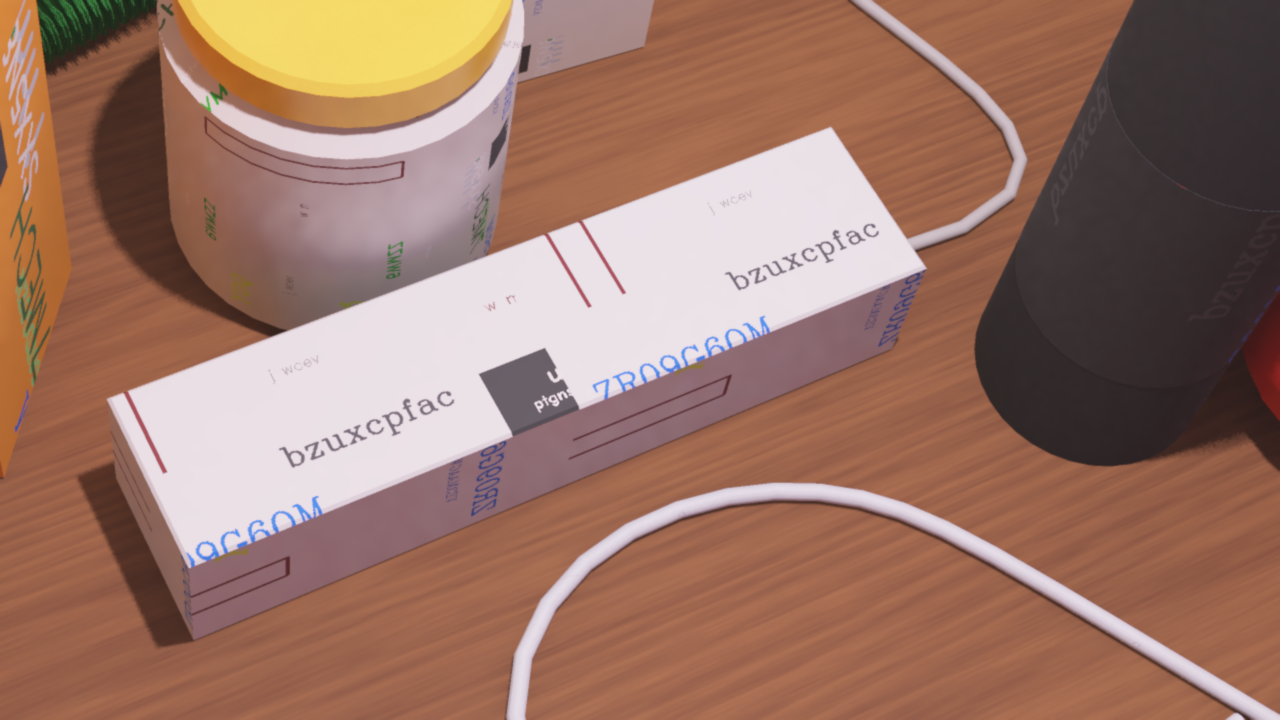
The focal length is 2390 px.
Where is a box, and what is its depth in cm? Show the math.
Position in the image: (507, 378)
Opposite edges: (138, 524), (888, 212)
Span in pixels = sqrt((888 - 138)^2 + (524 - 212)^2) = 812 px
True span: about 19.4 cm
Depth = focal length * true span / span in pixels = 2390 * 19.4 / 812 = 57.1 cm
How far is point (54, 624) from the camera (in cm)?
54.5
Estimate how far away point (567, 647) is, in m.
0.559
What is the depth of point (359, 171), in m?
0.527
